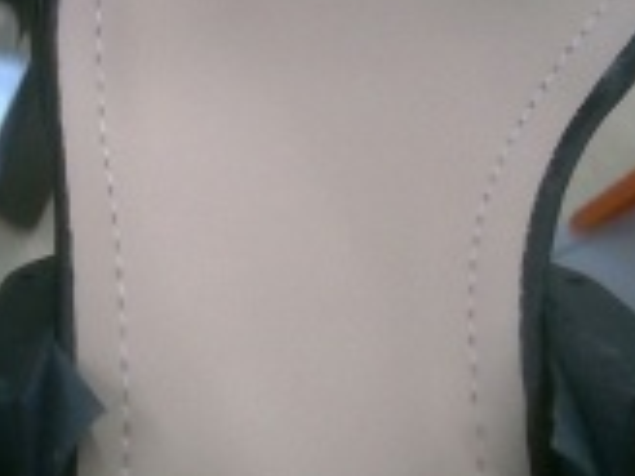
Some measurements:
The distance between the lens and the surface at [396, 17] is 3 inches.
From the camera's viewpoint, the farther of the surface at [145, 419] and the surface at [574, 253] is the surface at [574, 253].
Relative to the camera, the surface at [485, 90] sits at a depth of 4 inches.
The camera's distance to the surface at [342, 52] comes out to 3 inches.
